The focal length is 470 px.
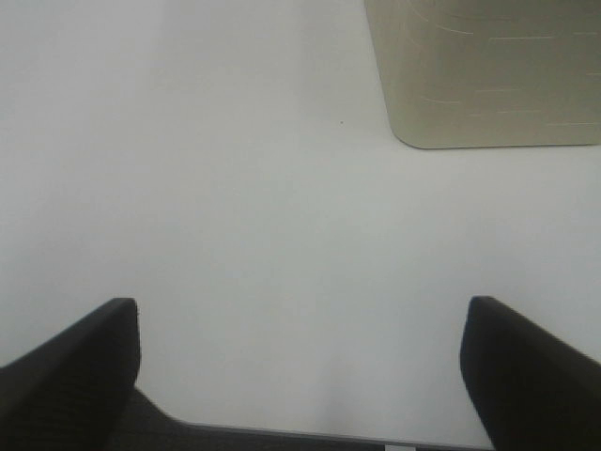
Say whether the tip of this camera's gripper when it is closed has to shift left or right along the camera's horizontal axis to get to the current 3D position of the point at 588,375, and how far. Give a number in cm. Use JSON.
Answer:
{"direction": "right", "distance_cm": 4.9}

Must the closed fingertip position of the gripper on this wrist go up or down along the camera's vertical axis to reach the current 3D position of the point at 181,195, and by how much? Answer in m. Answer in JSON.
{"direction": "up", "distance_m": 0.043}

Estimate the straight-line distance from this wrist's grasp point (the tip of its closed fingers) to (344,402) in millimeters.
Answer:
213

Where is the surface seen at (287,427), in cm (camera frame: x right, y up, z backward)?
(-0.8, -13.9, -30.0)

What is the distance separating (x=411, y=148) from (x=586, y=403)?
366mm

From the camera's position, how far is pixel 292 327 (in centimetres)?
33.5

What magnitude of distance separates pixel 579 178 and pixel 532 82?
0.109 metres

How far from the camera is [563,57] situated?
0.336 metres

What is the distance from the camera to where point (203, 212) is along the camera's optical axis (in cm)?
38.7

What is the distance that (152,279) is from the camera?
1.163 feet

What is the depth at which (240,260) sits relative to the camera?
0.363 m

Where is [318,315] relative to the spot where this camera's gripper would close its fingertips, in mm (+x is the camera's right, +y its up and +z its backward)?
(13, -45, -220)

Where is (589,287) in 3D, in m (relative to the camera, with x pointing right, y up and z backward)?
(0.215, -0.058, -0.353)

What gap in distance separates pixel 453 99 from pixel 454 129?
0.125ft

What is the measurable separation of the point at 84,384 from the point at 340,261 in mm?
281

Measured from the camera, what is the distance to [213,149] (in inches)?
16.65

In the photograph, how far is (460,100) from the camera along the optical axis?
37.2 centimetres

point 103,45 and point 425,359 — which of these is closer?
point 425,359

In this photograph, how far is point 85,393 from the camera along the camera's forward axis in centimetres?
9.2

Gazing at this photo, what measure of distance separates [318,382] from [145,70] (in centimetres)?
34.6

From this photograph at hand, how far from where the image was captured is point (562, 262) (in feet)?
1.196

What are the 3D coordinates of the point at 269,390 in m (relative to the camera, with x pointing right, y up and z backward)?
(-0.021, -0.120, -0.312)

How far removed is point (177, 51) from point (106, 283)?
0.262m

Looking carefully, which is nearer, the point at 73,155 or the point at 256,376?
the point at 256,376

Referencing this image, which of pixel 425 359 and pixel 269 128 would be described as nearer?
pixel 425 359
